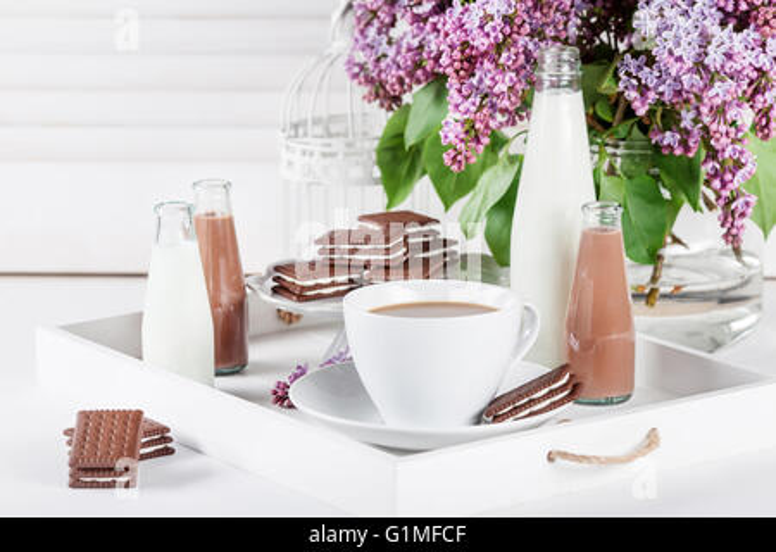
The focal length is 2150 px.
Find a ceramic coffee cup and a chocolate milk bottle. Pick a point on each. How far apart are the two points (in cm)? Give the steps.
Ceramic coffee cup: pixel (435, 349), depth ≈ 123.6 cm
Chocolate milk bottle: pixel (600, 311), depth ≈ 135.2 cm
Gap in the image plane ≈ 10.9 cm
Depth gap = 135.2 - 123.6 = 11.6 cm
Distance = √(gap in the image plane² + depth gap²) = √(10.9² + 11.6²) = 15.9 cm
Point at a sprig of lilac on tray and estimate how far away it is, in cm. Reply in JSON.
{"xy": [300, 373], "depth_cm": 139.8}
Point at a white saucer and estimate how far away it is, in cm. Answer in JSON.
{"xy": [366, 421], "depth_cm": 129.5}
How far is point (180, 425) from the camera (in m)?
1.32
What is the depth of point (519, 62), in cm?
139.0
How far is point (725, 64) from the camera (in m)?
1.35
